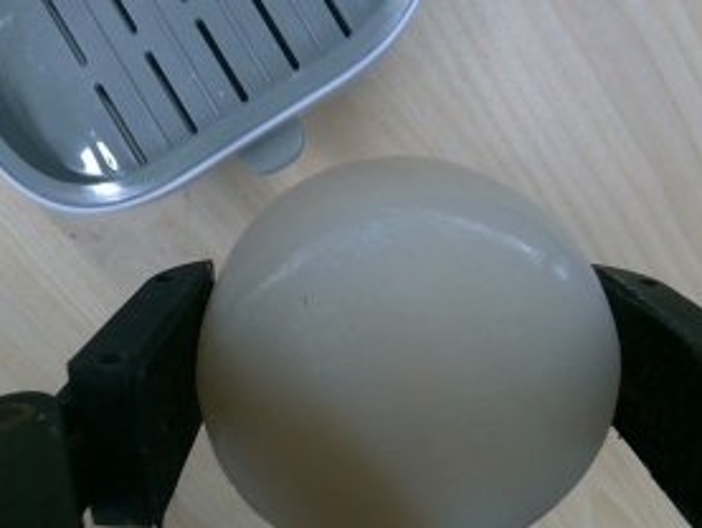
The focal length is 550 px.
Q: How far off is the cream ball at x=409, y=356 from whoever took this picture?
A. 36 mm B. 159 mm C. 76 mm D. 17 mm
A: C. 76 mm
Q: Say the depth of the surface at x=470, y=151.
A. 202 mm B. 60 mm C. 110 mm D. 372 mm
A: A. 202 mm
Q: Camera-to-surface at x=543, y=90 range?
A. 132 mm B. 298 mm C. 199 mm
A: C. 199 mm
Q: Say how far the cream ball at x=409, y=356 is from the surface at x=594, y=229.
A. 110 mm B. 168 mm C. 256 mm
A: B. 168 mm
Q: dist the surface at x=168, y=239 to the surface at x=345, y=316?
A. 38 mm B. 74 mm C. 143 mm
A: C. 143 mm
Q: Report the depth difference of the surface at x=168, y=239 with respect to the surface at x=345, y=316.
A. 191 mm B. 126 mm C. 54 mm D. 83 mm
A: B. 126 mm
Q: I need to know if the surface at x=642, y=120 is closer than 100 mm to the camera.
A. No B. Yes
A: A. No
